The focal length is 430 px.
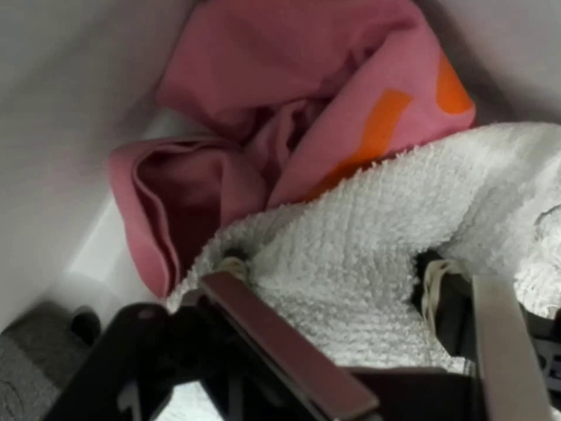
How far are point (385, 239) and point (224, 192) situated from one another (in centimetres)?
5.8

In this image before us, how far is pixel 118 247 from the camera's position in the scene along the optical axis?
216 mm

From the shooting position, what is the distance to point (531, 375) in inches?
3.50

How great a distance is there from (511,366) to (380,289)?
0.162 feet

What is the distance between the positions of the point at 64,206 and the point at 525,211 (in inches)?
6.49

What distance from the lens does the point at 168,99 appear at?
16.4 centimetres

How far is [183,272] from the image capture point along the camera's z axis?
160mm

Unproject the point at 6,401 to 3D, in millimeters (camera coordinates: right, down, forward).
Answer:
(-138, 96, 206)

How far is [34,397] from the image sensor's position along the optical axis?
203 millimetres

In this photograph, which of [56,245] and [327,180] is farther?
[56,245]

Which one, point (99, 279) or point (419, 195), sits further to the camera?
point (99, 279)

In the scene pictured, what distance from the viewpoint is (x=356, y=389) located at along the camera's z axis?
7.7 cm

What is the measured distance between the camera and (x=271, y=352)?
8.9 centimetres

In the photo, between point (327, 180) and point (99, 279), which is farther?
point (99, 279)

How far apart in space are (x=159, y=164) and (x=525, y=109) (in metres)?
0.154

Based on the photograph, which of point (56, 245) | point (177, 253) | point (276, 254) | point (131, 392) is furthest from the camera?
point (56, 245)

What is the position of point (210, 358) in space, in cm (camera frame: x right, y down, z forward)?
(-1.9, 4.0, 11.4)

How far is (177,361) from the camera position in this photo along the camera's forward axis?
0.109 metres

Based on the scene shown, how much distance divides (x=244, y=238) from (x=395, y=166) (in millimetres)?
55

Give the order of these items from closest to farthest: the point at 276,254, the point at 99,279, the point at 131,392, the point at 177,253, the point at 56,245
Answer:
the point at 131,392
the point at 276,254
the point at 177,253
the point at 56,245
the point at 99,279

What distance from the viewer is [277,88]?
0.495 ft

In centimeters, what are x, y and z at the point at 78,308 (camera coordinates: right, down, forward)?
(-11.1, 5.4, 22.7)
